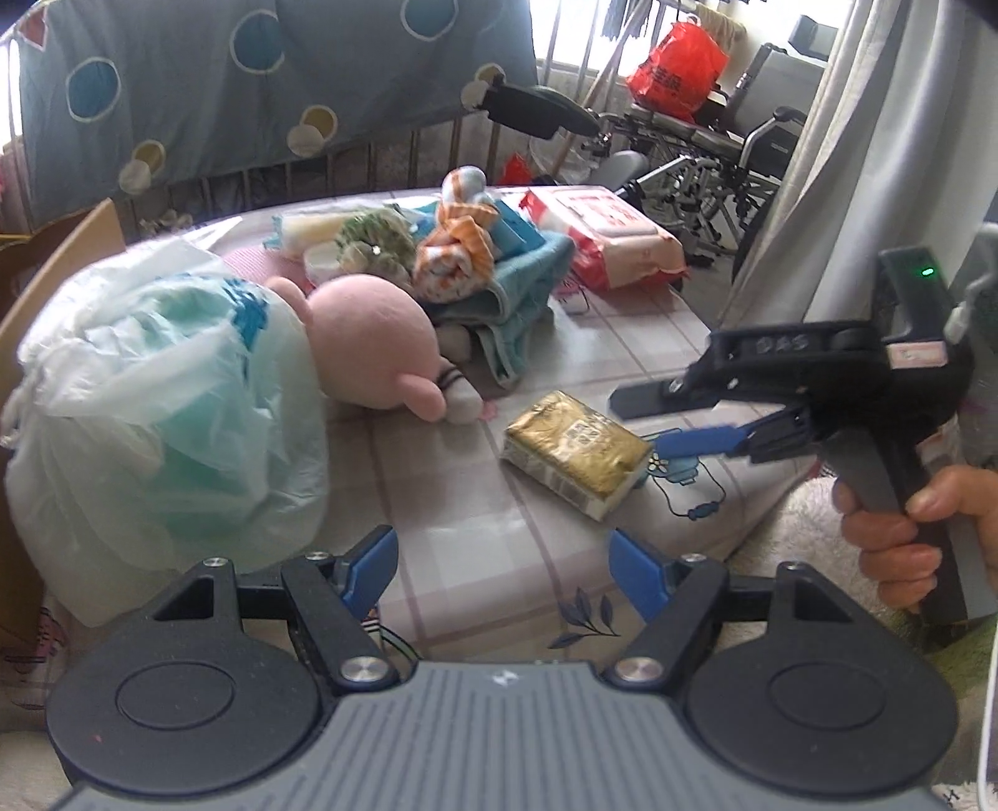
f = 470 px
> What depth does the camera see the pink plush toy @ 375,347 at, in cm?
23.0 cm
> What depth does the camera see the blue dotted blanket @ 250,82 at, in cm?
90.0 cm
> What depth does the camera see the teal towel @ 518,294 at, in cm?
32.4 cm
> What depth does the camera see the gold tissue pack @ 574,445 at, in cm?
24.7 cm
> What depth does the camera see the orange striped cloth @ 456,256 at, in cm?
28.5 cm
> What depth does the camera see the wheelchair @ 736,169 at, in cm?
92.4 cm
